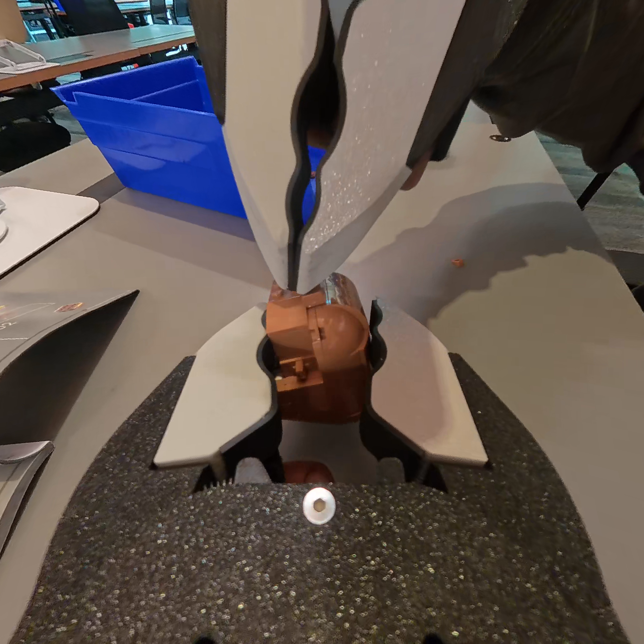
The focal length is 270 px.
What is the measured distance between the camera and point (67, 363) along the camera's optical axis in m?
0.193

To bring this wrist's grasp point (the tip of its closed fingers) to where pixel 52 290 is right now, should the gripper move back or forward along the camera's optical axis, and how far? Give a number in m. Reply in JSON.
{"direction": "forward", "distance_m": 0.095}

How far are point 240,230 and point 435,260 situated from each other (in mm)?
208

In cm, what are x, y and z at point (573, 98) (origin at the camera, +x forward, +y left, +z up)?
(17.5, -16.3, 14.5)

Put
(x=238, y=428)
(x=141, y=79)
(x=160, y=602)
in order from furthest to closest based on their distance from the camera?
(x=141, y=79), (x=238, y=428), (x=160, y=602)

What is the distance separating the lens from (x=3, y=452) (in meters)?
0.147

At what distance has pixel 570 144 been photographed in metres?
0.220

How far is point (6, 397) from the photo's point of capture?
17.7 cm

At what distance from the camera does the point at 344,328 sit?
10.1 centimetres

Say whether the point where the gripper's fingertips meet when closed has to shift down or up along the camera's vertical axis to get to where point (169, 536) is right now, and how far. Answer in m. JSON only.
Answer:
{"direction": "down", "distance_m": 0.046}

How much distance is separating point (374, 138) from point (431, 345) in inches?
2.67

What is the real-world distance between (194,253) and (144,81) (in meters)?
0.268

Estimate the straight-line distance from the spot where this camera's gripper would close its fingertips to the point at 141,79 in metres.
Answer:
0.423

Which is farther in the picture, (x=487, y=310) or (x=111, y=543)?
(x=487, y=310)

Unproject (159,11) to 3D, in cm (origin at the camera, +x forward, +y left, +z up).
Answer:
(359.6, 215.9, 413.2)

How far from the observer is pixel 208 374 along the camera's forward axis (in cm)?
8.4

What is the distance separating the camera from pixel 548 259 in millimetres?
268

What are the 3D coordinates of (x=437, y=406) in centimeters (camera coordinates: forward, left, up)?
(7.3, -3.1, -2.3)

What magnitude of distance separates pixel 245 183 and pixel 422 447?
0.301 ft

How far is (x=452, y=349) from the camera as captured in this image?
20.3 cm

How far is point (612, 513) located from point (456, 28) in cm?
22.0

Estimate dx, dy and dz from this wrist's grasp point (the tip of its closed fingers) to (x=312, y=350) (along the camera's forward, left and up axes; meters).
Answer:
(-0.039, 0.003, -0.021)

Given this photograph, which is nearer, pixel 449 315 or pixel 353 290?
pixel 353 290

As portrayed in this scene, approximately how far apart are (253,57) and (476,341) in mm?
209

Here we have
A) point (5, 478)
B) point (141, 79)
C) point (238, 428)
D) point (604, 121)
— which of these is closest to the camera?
point (238, 428)

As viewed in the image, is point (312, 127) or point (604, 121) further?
point (604, 121)

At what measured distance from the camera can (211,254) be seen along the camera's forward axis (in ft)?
0.892
